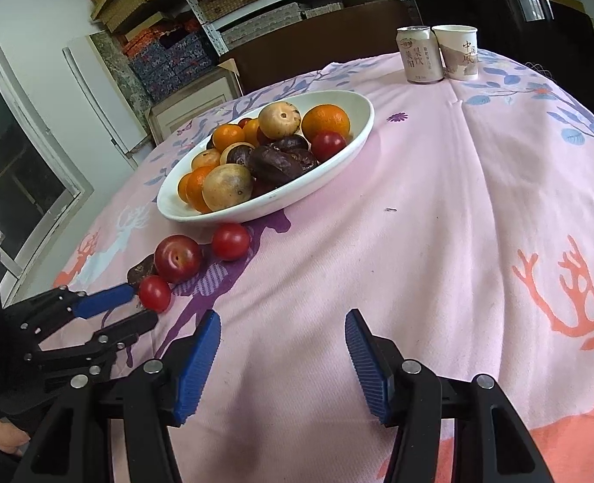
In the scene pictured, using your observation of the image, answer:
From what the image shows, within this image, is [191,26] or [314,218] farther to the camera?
[191,26]

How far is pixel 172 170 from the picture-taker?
318mm

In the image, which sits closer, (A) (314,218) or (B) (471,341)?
(B) (471,341)

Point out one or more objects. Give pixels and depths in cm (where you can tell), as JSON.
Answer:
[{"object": "drink can", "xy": [420, 54], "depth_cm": 28.8}, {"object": "white plate", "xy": [352, 142]}, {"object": "red apple", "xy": [177, 258], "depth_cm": 19.6}, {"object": "small red tomato", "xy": [155, 293], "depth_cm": 18.8}, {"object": "paper cup", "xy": [458, 52], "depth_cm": 25.8}, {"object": "dark brown fruit", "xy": [141, 271], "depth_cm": 21.7}]

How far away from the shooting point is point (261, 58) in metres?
1.009

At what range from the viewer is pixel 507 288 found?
108 mm

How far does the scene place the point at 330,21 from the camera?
827mm

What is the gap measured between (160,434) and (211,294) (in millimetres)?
151

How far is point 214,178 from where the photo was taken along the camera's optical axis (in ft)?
0.619

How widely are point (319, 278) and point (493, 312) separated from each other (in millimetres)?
105

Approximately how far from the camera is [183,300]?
0.200 m

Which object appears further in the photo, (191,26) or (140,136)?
(140,136)

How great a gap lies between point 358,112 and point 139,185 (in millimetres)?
412

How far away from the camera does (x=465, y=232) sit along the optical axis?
143mm

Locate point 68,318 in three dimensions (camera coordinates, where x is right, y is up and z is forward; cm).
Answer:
(-18.7, -6.2, 15.2)

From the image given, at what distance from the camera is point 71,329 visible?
0.227 m

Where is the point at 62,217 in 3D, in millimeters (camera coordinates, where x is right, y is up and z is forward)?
(-1173, 132, 950)

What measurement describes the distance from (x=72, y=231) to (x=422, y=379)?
1446mm
